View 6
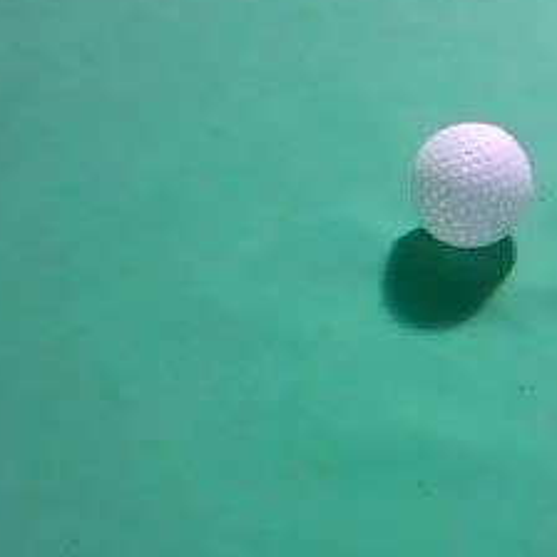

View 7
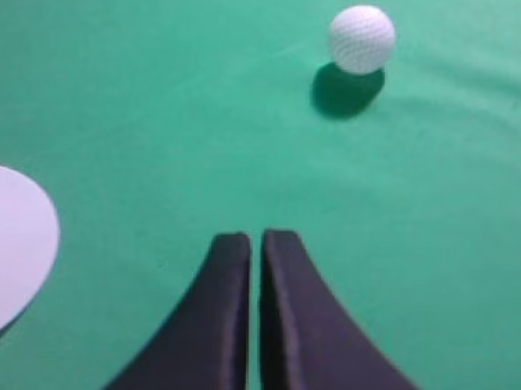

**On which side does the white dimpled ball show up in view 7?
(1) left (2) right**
2

